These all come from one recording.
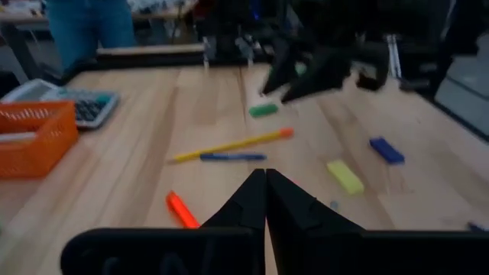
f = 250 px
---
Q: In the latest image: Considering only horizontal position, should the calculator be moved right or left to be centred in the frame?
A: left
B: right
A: B: right
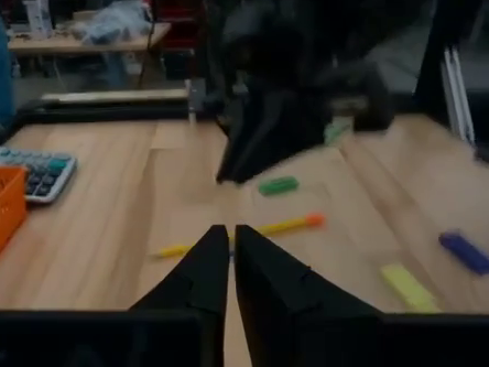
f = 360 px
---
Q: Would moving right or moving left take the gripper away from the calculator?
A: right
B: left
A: A: right
